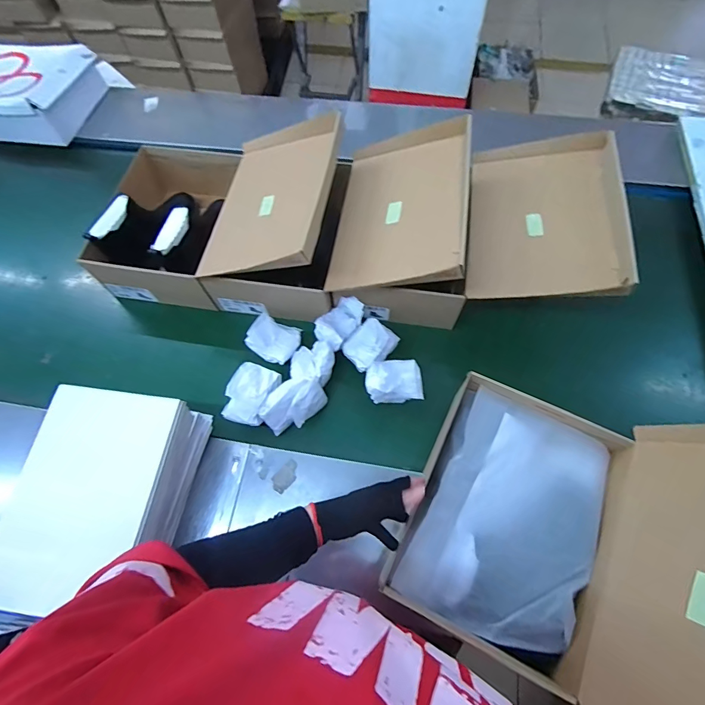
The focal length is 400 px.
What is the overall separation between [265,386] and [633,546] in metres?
0.59

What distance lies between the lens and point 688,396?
759 mm

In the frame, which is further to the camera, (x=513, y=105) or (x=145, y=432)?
(x=513, y=105)

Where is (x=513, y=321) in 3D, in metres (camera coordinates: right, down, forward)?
(0.343, -0.066, 0.848)

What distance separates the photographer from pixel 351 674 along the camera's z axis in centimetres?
23.9

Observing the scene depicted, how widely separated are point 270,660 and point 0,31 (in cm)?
289.1

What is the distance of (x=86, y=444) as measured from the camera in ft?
2.12

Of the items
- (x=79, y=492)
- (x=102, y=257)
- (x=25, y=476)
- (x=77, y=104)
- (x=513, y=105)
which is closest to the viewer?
(x=25, y=476)

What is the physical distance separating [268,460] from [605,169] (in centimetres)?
85.0

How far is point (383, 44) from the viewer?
5.272 feet

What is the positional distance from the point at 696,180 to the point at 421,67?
46.17 inches

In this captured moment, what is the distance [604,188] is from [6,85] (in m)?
1.52

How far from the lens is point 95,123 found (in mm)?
1181

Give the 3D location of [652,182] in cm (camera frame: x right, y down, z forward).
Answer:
(76.5, -43.4, 101.2)

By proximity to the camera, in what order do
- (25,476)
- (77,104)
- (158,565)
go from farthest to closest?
(77,104), (25,476), (158,565)

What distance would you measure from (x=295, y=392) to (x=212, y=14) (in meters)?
1.91

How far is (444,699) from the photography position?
257 millimetres

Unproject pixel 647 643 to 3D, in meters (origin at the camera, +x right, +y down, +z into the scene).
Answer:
(0.329, 0.325, 0.443)

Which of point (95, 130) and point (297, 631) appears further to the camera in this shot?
point (95, 130)

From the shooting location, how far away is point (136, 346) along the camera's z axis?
2.947ft

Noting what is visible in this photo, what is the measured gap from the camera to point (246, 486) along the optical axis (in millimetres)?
691

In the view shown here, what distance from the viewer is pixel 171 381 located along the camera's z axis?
88.0 centimetres

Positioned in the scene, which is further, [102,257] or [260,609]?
[102,257]
